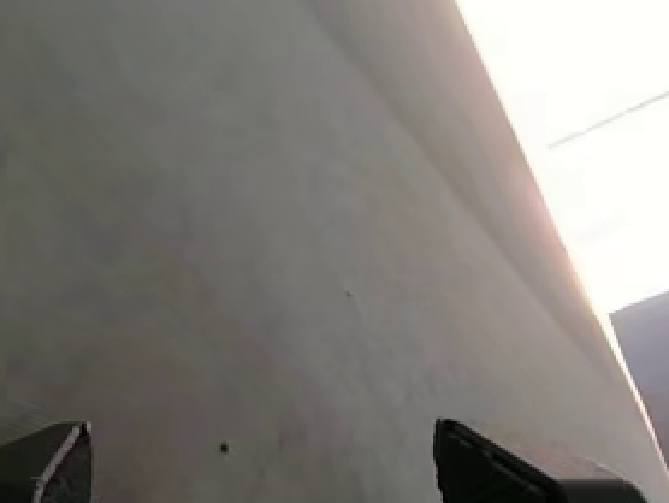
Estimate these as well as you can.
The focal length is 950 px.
Guess how far point x=83, y=432 is from the lens.

98 millimetres

does point x=155, y=309 sit closer to the lens than point x=193, y=6 does
(Y/N)

Y

Along the viewing direction, how far away is point x=114, y=133?

163 millimetres

What's the camera depth reading for point x=20, y=32?

150 millimetres

the depth at point x=347, y=330?

213 millimetres

What's the distance between point x=193, y=6 and point x=155, y=309?

106 millimetres

